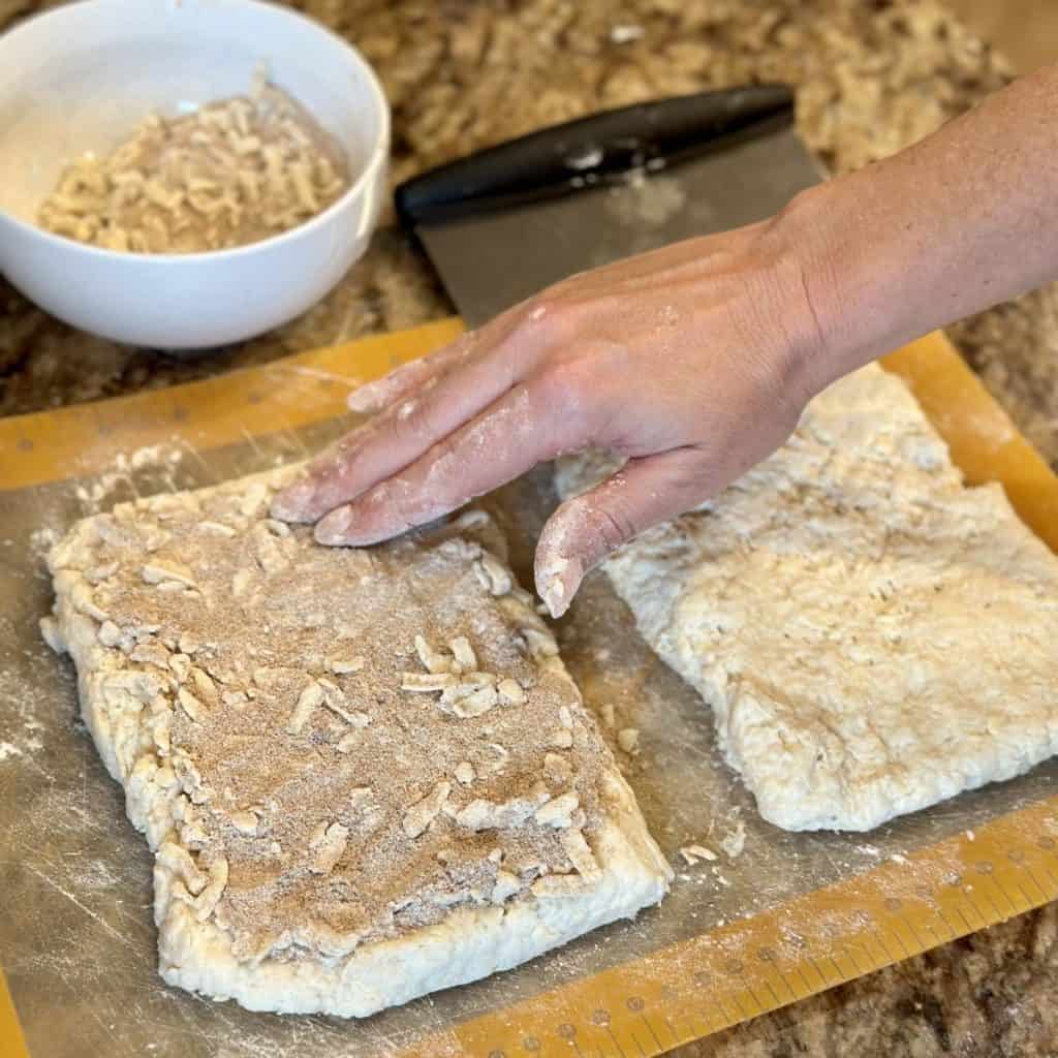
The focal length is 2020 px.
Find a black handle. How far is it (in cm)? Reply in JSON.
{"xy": [591, 151], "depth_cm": 76.7}
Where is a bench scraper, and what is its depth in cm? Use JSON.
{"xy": [605, 192], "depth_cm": 77.0}
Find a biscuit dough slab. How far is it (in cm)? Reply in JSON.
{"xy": [340, 752], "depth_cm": 58.8}
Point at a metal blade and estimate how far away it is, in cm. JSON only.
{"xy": [613, 223], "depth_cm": 76.1}
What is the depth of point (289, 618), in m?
0.617
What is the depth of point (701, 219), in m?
0.765
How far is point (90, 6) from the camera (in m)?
0.705
